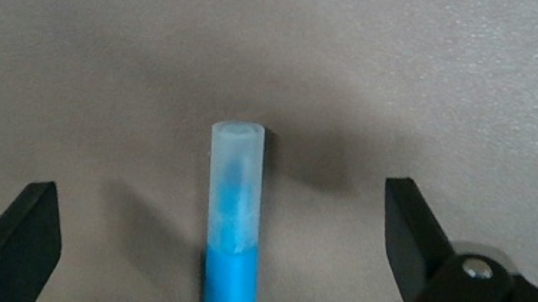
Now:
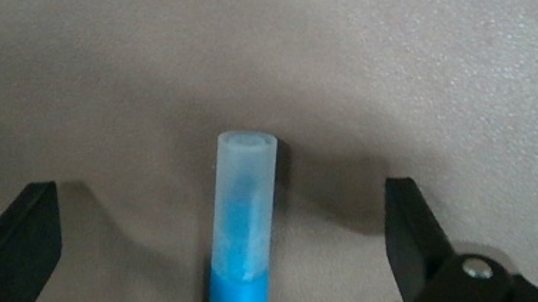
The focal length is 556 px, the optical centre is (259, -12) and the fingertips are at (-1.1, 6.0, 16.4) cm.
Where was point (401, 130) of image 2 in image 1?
[376, 121]
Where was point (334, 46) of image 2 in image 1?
[315, 45]
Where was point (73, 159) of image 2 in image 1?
[84, 147]
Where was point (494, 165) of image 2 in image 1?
[461, 152]
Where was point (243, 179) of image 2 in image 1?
[234, 163]
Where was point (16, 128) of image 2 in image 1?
[33, 120]
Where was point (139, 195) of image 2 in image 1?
[142, 179]
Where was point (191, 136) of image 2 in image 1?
[188, 126]
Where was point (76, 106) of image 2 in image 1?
[87, 100]
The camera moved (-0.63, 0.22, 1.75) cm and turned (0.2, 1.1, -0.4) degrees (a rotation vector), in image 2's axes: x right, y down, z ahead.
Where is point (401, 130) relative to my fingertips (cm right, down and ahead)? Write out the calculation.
In image 1: (376, 121)
Lens distortion: small
With the camera's turn undone = (376, 121) rotated by (-0.2, -1.1, 0.4) degrees = (364, 123)
Disparity in x = 364 - 401 = -37 px
Pixels from centre = 364 - 259 = 105 px
Depth = (focal length * move right - pixels from centre * move ahead) / disparity = (556 * (-0.63) - 105 * 1.75) / (-37) = (-350.28 - 183.75) / (-37) = -534.03 / (-37) = 14.4 cm
Right of the camera = (x - centre x) * depth / focal length = (401 - 259) * 14.4 / 556 = 3.7 cm
Down from the camera = (y - centre y) * depth / focal length = (130 - (-12)) * 14.4 / 556 = 3.7 cm
Offset = (right, down, depth) - fingertips = (3.7, 3.7, 14.4) - (-1.1, 6.0, 16.4) = (4.8, -2.3, -2.0) cm
Between the fingers? no
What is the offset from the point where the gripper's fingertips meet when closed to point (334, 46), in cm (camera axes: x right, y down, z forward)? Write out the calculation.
In image 1: (315, 45)
Lens distortion: small
With the camera's turn undone = (315, 45) rotated by (-0.2, -1.1, 0.4) degrees = (304, 47)
Disparity in x = 304 - 334 = -30 px
Pixels from centre = 304 - 259 = 45 px
Depth = (focal length * move right - pixels from centre * move ahead) / disparity = (556 * (-0.63) - 45 * 1.75) / (-30) = (-350.28 - 78.75) / (-30) = -429.03 / (-30) = 14.3 cm
Right of the camera = (x - centre x) * depth / focal length = (334 - 259) * 14.3 / 556 = 1.9 cm
Down from the camera = (y - centre y) * depth / focal length = (46 - (-12)) * 14.3 / 556 = 1.5 cm
Offset = (right, down, depth) - fingertips = (1.9, 1.5, 14.3) - (-1.1, 6.0, 16.4) = (3.0, -4.5, -2.1) cm
Between the fingers? no
